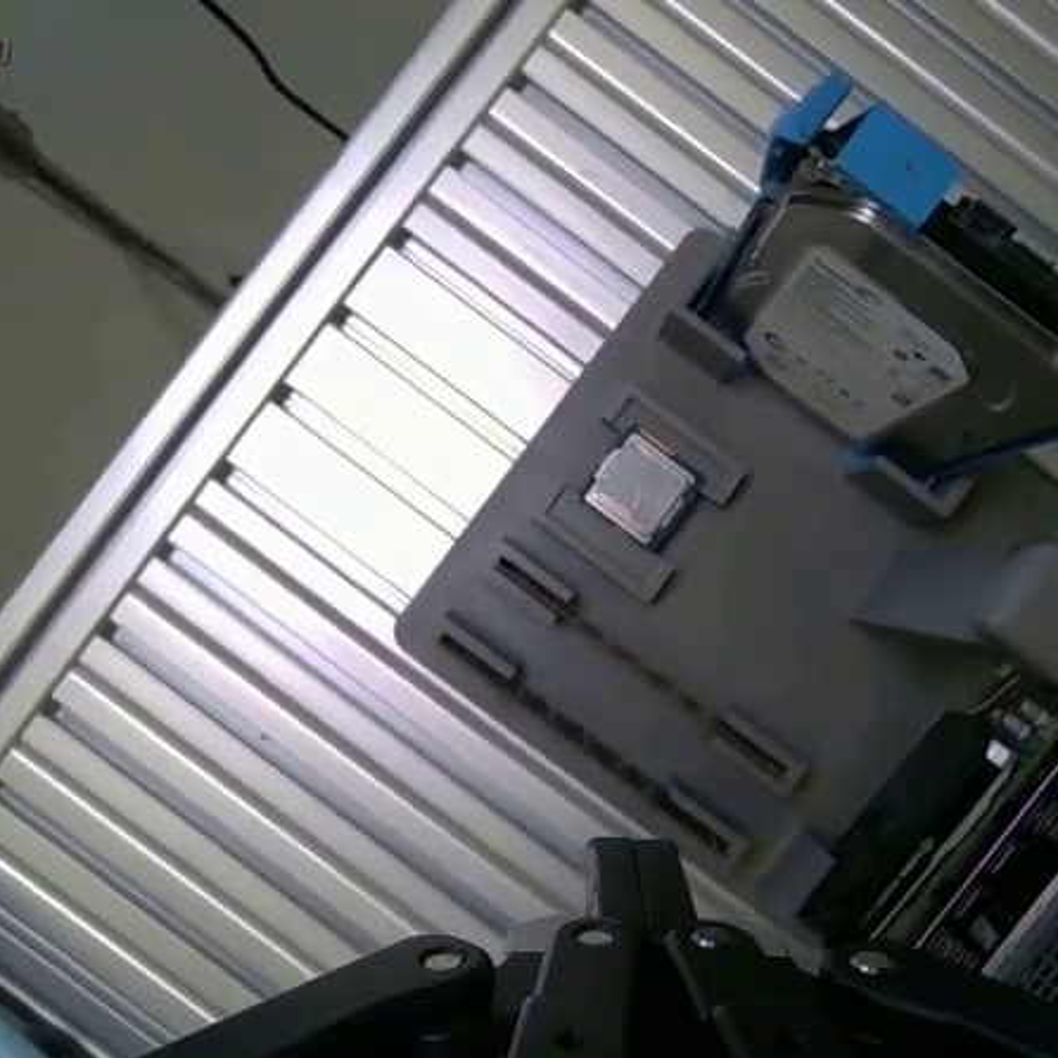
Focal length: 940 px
the small square processor at <641, 487> aperture needed: 3.5cm
depth to the small square processor at <641, 487>: 36.0cm
